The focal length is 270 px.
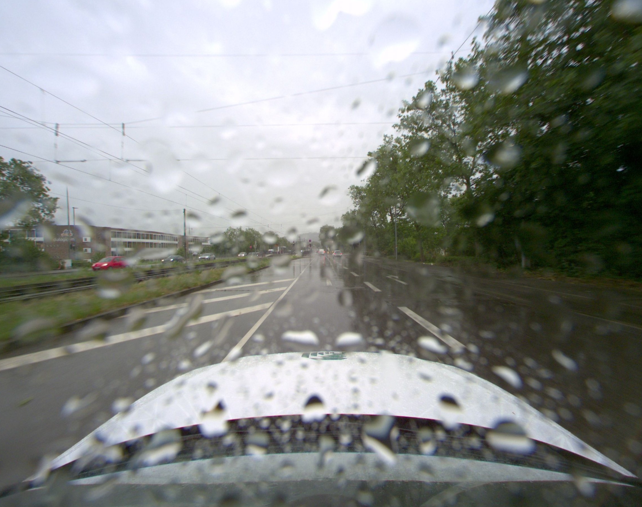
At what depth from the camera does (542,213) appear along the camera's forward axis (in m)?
11.3

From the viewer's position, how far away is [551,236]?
1121 cm

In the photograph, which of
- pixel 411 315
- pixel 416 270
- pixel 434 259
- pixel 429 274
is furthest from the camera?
pixel 434 259

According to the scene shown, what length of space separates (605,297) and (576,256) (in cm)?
380

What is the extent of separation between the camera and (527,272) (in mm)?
12581

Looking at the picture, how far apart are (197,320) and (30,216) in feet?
113

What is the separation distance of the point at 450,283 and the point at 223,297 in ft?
30.7

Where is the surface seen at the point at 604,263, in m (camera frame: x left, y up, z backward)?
(-10.18, -0.35, -9.80)

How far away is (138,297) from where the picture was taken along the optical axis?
25.2ft

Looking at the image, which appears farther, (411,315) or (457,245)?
(457,245)

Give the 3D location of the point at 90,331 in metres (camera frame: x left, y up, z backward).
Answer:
(4.57, -1.53, -5.40)

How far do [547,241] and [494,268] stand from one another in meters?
3.40

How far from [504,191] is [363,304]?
9827mm

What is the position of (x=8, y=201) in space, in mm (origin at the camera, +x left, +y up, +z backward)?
(28361, 4684, -24523)

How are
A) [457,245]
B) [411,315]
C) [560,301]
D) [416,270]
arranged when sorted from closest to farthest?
1. [411,315]
2. [560,301]
3. [416,270]
4. [457,245]

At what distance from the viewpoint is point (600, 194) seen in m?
9.41

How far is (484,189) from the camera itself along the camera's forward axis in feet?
41.7

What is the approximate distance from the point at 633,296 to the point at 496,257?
10.2 meters

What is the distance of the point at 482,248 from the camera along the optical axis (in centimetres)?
1652

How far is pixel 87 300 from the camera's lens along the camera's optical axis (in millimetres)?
7109

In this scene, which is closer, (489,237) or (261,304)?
(261,304)

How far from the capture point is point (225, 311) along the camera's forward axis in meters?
6.76
